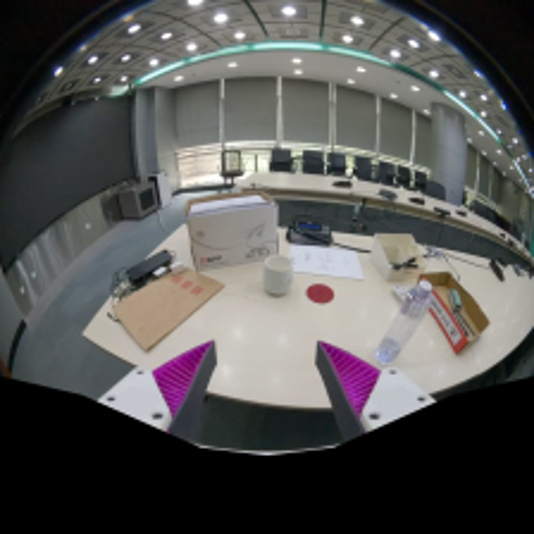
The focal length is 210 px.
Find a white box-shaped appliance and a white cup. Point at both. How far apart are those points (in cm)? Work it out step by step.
White box-shaped appliance: at (237, 230), depth ~ 70.1 cm
White cup: at (277, 270), depth ~ 58.9 cm
Gap across the image ~ 19.0 cm
Depth gap = 70.1 - 58.9 = 11.2 cm
Total distance = sqrt(gap across the image**2 + depth gap**2) = sqrt(19.0**2 + 11.2**2) = 22.1 cm
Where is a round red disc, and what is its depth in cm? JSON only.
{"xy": [320, 294], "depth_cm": 65.1}
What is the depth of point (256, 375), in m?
0.424
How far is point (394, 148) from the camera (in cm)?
433.9
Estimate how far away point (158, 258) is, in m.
0.765
